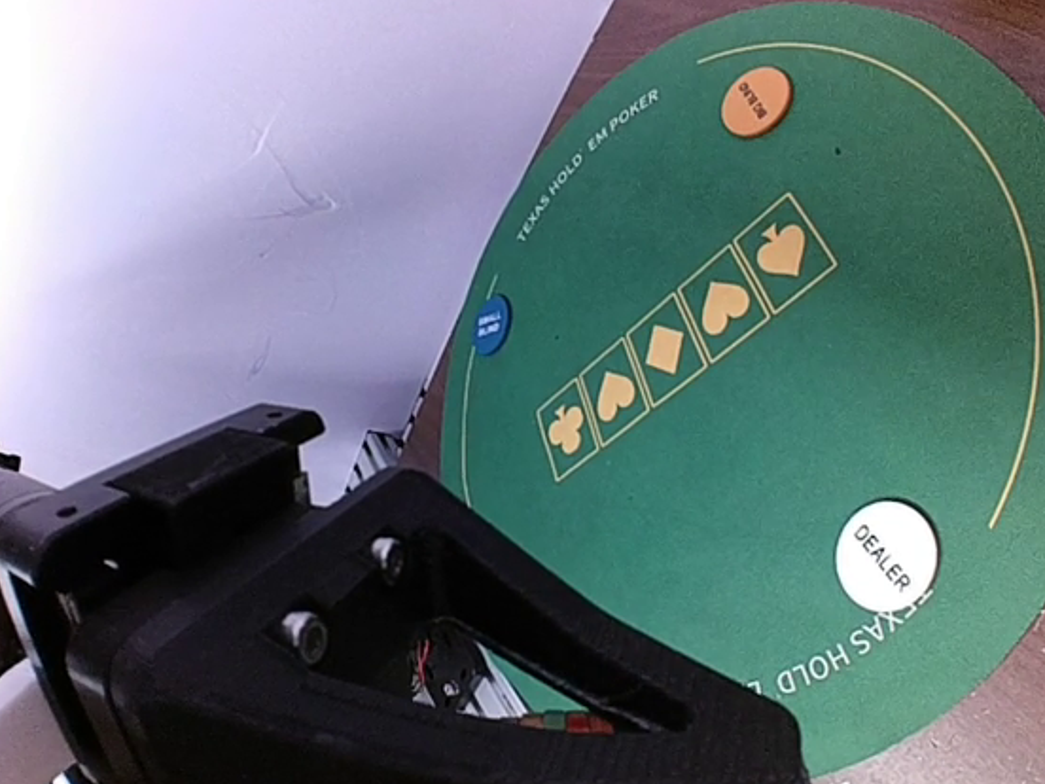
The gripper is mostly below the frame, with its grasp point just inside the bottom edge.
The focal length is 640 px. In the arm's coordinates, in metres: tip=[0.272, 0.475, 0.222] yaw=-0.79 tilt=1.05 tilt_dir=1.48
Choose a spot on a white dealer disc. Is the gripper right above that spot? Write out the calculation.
White dealer disc: pixel (886, 557)
Going straight down, the gripper lands at: (569, 777)
Offset right in the image ≈ -0.019 m (measured in the arm's xy plane; from this camera angle, the point appears right of the landing spot)
Offset up in the image ≈ 0.047 m
Image right, in the arm's axes = (cos(yaw), sin(yaw)) = (cos(-0.79), sin(-0.79)) = (0.704, -0.710)
Image up, in the arm's axes = (-sin(yaw), cos(yaw)) = (0.710, 0.704)
Move = offset right × image right + offset up × image up = -0.019 × (0.704, -0.710) + 0.047 × (0.710, 0.704) = (0.020, 0.047) m
Goal = tip + move = (0.272, 0.475) + (0.020, 0.047) = (0.292, 0.522) m
Length of the move = √(0.020² + 0.047²) = 0.051 m
Lined up (within 0.02 m)? 0.051 ≥ 0.02, so no
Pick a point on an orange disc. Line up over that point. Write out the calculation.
Orange disc: pixel (758, 101)
Going straight down, the gripper lands at: (569, 777)
Offset right in the image ≈ -0.035 m (measured in the arm's xy plane; from this camera angle, the point appears right of the landing spot)
Offset up in the image ≈ 0.311 m
Image right, in the arm's axes = (cos(yaw), sin(yaw)) = (cos(-0.79), sin(-0.79)) = (0.704, -0.710)
Image up, in the arm's axes = (-sin(yaw), cos(yaw)) = (0.710, 0.704)
Move = offset right × image right + offset up × image up = -0.035 × (0.704, -0.710) + 0.311 × (0.710, 0.704) = (0.196, 0.244) m
Goal = tip + move = (0.272, 0.475) + (0.196, 0.244) = (0.468, 0.719) m
Length of the move = √(0.196² + 0.244²) = 0.313 m
Lined up to begin with (within 0.02 m)? 0.313 ≥ 0.02, so no
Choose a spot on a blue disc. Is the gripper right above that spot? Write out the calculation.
Blue disc: pixel (489, 324)
Going straight down, the gripper lands at: (569, 777)
Offset right in the image ≈ -0.302 m
Offset up in the image ≈ 0.265 m
Image right, in the arm's axes = (cos(yaw), sin(yaw)) = (cos(-0.79), sin(-0.79)) = (0.704, -0.710)
Image up, in the arm's axes = (-sin(yaw), cos(yaw)) = (0.710, 0.704)
Move = offset right × image right + offset up × image up = -0.302 × (0.704, -0.710) + 0.265 × (0.710, 0.704) = (-0.024, 0.401) m
Goal = tip + move = (0.272, 0.475) + (-0.024, 0.401) = (0.248, 0.876) m
Length of the move = √((-0.024)² + 0.401²) = 0.402 m
Lined up (within 0.02 m)? 0.402 ≥ 0.02, so no
